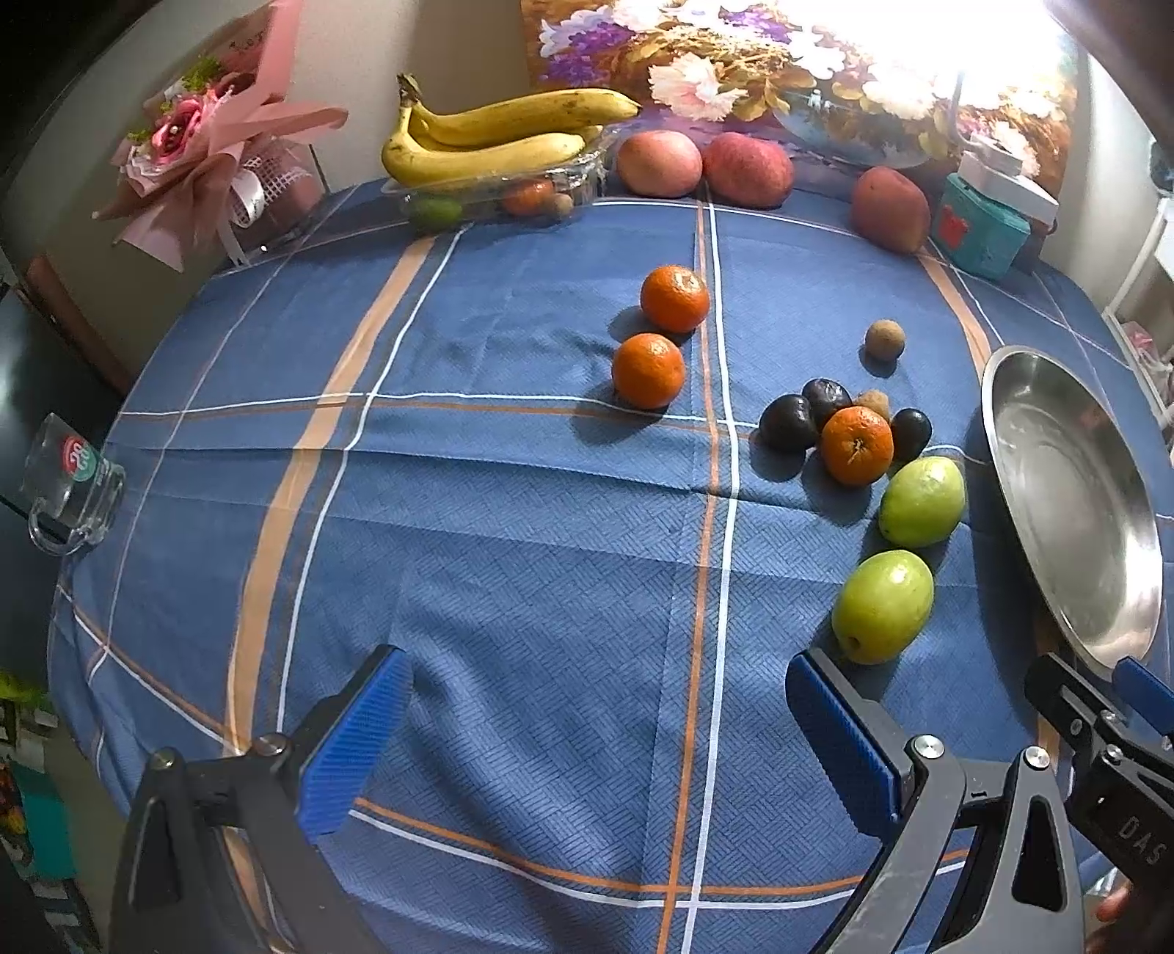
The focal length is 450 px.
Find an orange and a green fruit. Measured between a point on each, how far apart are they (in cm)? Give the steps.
Orange: at (646, 365), depth ≈ 19.3 cm
Green fruit: at (886, 601), depth ≈ 13.9 cm
Gap across the image ≈ 13.0 cm
Depth gap = 19.3 - 13.9 = 5.4 cm
Distance = √(gap across the image² + depth gap²) = √(13.0² + 5.4²) = 14.1 cm
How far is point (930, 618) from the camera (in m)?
0.16
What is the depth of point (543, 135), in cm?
25.3
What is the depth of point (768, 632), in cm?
16.8
